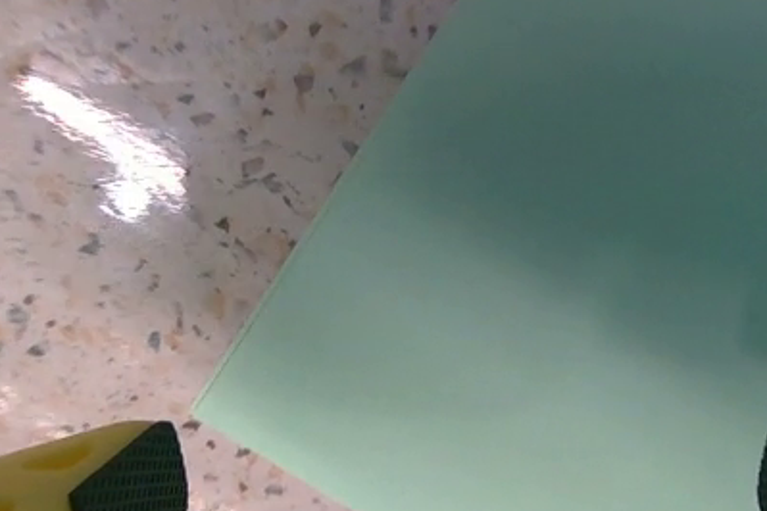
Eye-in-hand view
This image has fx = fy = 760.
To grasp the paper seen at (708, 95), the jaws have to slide right.
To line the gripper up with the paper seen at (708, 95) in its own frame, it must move 3.9cm up.
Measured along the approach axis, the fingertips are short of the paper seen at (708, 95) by 2.4cm.
